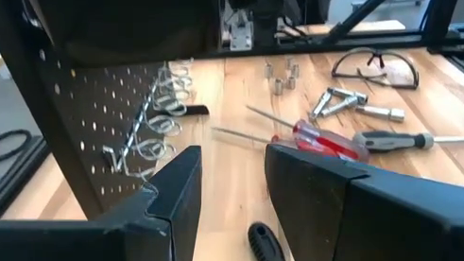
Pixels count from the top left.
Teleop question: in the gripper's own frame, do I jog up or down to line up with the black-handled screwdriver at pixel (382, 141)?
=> down
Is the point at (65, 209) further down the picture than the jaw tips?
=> yes
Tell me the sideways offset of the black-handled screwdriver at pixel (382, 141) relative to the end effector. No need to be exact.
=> 0.22 m right
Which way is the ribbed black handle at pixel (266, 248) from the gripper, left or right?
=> right
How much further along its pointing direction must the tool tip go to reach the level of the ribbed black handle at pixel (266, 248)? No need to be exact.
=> 0.14 m
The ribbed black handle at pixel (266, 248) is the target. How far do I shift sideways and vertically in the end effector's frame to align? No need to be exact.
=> 0.04 m right and 0.18 m down
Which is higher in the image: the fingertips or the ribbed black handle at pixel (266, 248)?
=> the fingertips
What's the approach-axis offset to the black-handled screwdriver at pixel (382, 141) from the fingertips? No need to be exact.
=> 0.27 m
